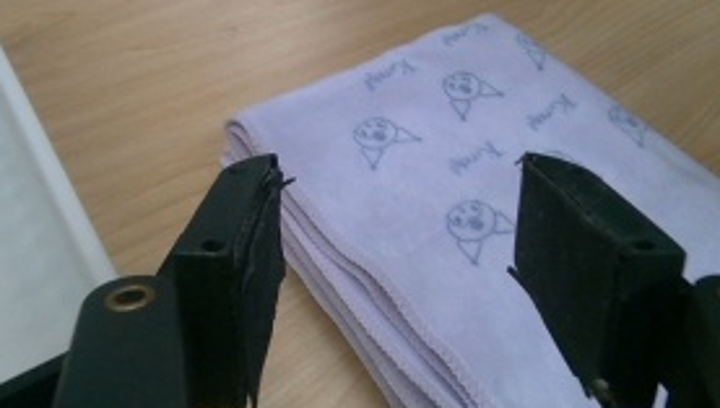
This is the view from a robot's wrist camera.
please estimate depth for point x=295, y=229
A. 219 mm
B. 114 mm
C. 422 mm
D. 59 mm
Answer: A.
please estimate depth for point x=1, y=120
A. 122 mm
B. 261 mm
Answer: B.
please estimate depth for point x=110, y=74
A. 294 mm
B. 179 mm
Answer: A.
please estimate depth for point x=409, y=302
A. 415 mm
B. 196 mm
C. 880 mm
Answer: B.
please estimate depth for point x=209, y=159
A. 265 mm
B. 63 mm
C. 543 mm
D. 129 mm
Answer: A.
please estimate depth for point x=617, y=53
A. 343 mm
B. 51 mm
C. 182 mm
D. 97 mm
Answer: A.
